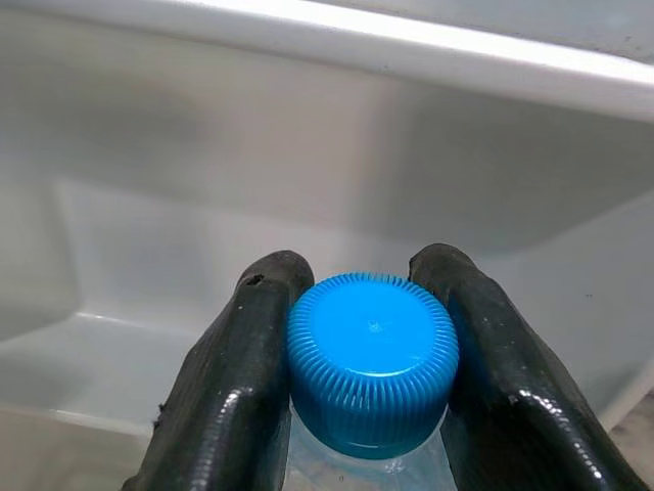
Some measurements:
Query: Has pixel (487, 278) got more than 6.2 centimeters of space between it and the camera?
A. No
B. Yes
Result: B
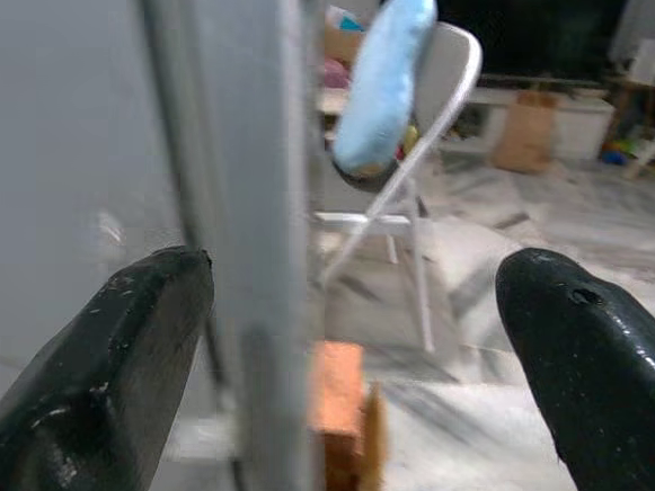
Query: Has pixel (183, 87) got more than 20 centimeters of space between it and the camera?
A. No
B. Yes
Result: A
